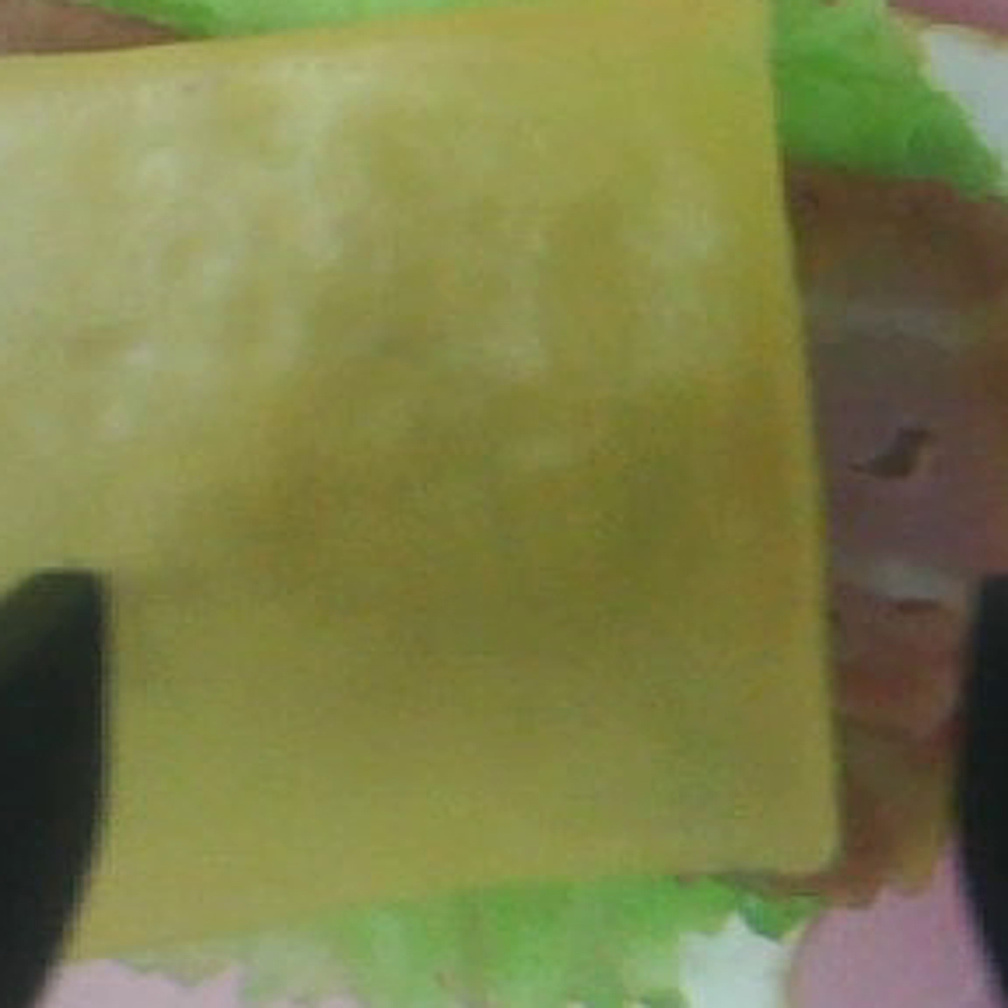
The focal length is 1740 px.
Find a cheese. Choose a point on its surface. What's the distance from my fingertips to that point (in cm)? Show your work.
Where the fingertips would meet: pixel (542, 705), depth ≈ 12.0 cm
Cheese: pixel (379, 341), depth ≈ 13.1 cm
Forward = object depth - fingertip depth = 13.1 - 12.0 = 1.1 cm
Right of the fingertips ≈ -1.2 cm
Down from the fingertips ≈ -2.4 cm
Straight-line distance = sqrt(forward^2 + right^2 + down^2) = sqrt(1.1^2 + (-1.2)^2 + (-2.4)^2) = 2.9 cm
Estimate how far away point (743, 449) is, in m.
0.133
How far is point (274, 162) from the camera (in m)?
0.131
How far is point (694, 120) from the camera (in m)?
0.132
